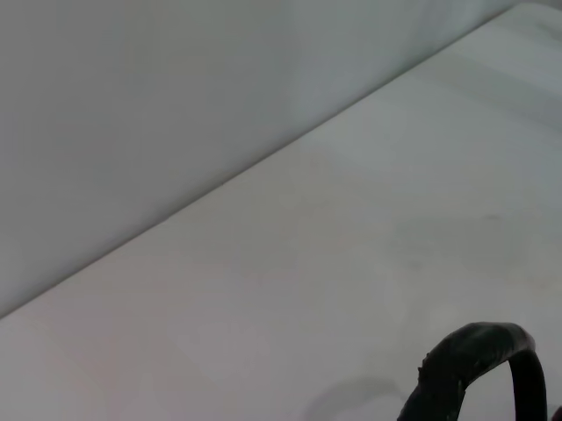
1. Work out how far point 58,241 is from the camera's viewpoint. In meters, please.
The distance from the camera to point 58,241 is 0.409 meters.
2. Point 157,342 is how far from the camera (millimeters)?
Measured from the camera, point 157,342 is 388 millimeters away.
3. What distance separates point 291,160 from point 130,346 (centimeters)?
Going straight from point 291,160 to point 130,346 covers 23.5 centimeters.
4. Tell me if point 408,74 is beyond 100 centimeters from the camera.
No
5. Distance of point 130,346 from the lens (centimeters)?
Seen from the camera, point 130,346 lies at a depth of 38.5 centimeters.
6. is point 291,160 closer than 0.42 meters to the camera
No
